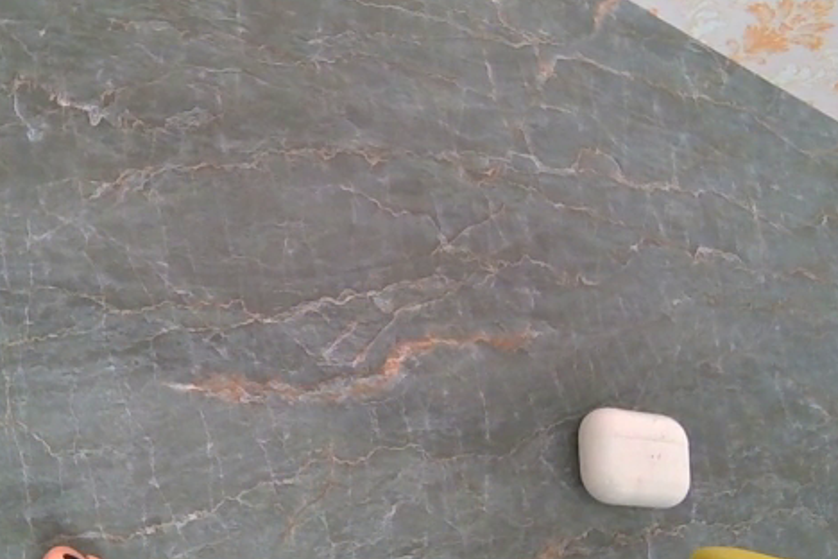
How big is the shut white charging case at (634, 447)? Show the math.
Physical size: about 4.4 cm
Edges: (634, 411), (634, 506)
Apparent size = 506 - 411 = 95 px
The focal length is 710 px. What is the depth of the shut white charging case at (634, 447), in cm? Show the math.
Distance = focal length * physical size / apparent size = 710 * 4.4 / 95 = 32.9 cm
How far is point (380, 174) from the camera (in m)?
0.333
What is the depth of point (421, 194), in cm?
34.0
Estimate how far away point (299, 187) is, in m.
0.315
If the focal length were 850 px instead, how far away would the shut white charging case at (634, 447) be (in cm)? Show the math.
Distance = focal length * physical size / apparent size = 850 * 4.4 / 95 = 39.4 cm
